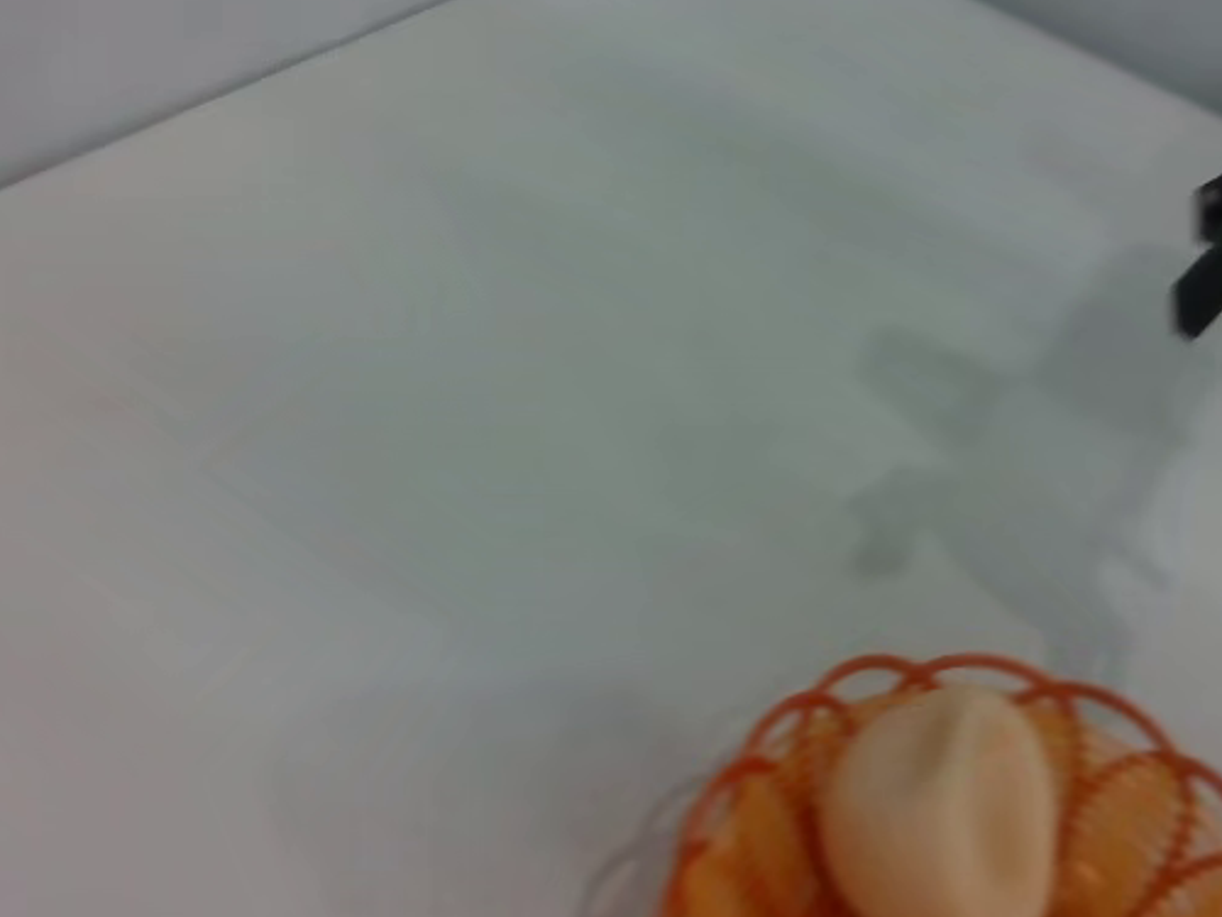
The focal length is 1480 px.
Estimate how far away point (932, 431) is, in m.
0.539
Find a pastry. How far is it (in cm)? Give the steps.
Location: (942, 820)
Endpoints: (819, 827), (1057, 827)
Apparent span = 1057 - 819 = 238 px
True span: about 5.2 cm
Distance from the camera = focal length * true span / apparent span = 1480 * 5.2 / 238 = 32.3 cm
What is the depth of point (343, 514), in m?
0.427
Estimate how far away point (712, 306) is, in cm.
55.9
